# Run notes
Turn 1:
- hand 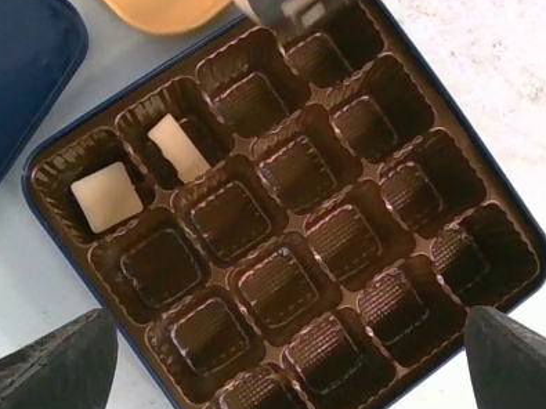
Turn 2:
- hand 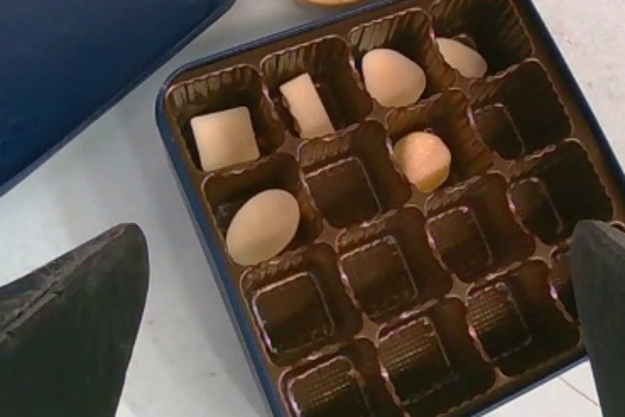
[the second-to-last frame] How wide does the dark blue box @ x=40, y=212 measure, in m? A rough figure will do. 0.18
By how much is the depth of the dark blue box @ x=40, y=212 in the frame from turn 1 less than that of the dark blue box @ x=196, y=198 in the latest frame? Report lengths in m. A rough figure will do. 0.05
